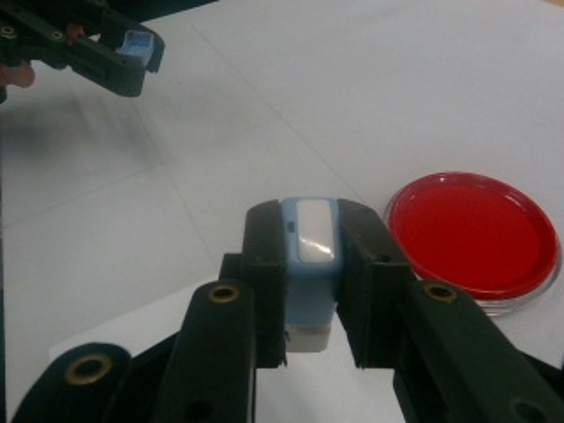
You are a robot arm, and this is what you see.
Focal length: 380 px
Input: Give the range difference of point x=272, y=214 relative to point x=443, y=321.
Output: From the viewpoint, point x=272, y=214 is farther than point x=443, y=321 by approximately 32 mm.
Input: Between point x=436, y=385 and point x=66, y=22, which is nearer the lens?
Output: Out of point x=66, y=22 and point x=436, y=385, closest to the camera is point x=436, y=385.
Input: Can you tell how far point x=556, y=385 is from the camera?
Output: The distance between the lens and point x=556, y=385 is 60 mm.
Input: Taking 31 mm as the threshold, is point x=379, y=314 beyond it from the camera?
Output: yep
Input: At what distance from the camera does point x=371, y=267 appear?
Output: Along the camera's viewing axis, point x=371, y=267 is 74 mm out.
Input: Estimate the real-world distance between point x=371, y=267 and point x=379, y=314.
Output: The distance separating point x=371, y=267 and point x=379, y=314 is roughly 10 mm.
